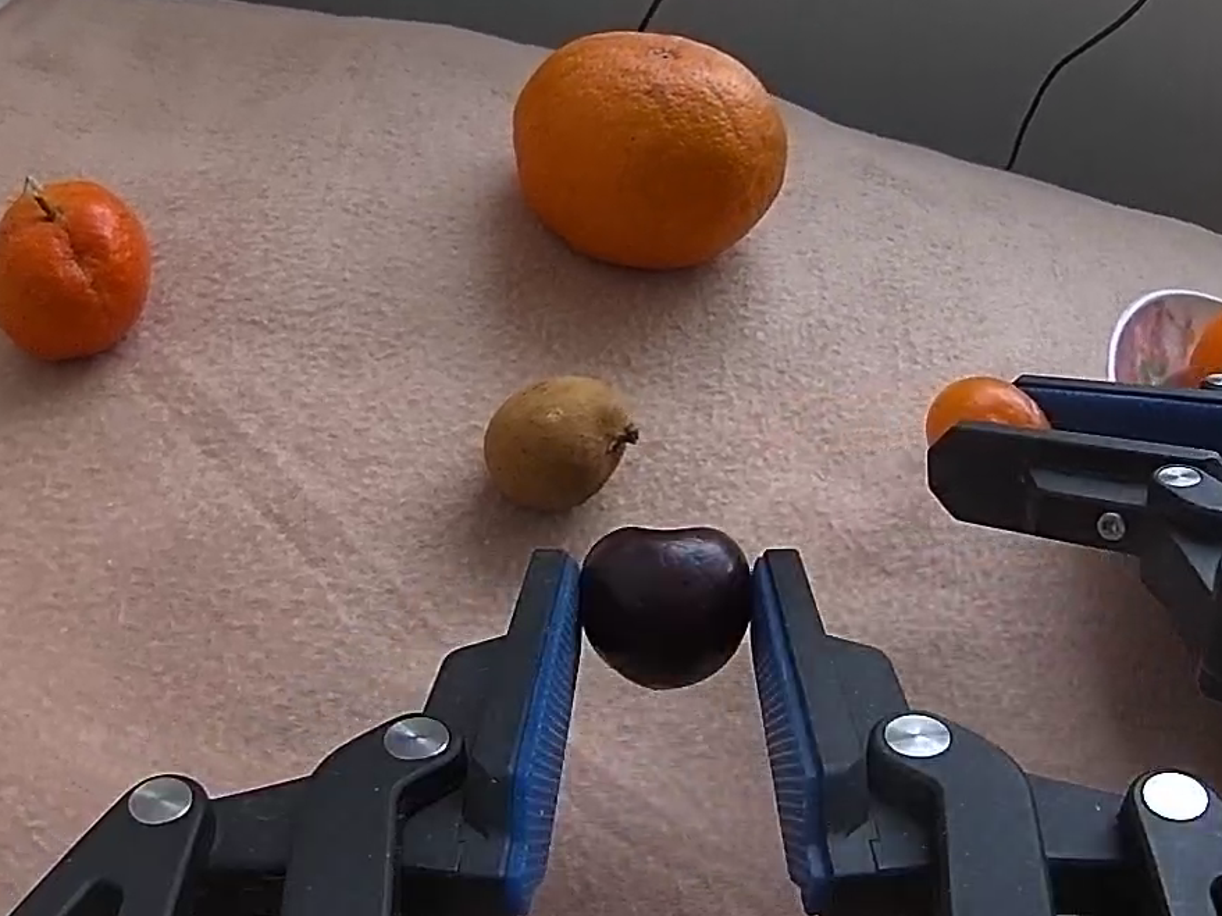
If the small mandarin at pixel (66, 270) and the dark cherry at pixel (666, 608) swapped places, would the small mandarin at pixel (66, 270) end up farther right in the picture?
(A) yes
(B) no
A
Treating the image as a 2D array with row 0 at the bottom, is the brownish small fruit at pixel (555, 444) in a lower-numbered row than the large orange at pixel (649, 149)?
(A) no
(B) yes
B
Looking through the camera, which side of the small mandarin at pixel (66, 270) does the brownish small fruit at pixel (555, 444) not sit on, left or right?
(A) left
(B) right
A
